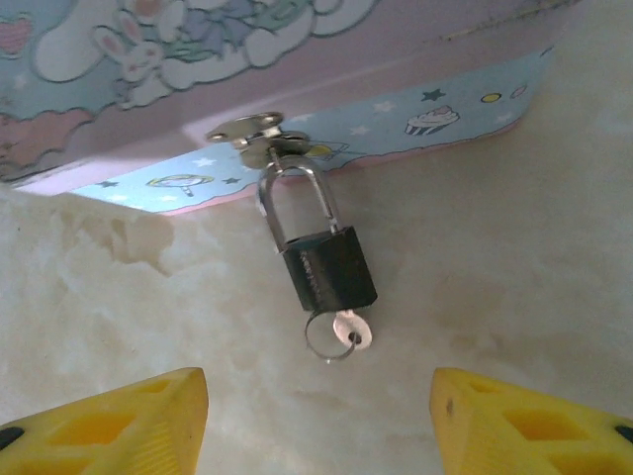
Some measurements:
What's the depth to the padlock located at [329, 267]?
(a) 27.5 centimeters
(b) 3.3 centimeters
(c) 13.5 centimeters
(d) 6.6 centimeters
(c) 13.5 centimeters
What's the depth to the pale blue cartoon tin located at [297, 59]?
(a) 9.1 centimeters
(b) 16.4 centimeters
(a) 9.1 centimeters
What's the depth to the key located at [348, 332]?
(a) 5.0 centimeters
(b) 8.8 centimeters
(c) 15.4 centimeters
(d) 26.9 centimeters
(c) 15.4 centimeters
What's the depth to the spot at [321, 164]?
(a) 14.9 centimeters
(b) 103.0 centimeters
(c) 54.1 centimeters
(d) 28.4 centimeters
(a) 14.9 centimeters
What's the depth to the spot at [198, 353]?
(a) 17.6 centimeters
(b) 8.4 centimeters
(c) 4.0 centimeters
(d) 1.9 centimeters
(a) 17.6 centimeters
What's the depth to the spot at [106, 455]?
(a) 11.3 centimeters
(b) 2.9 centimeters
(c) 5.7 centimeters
(c) 5.7 centimeters
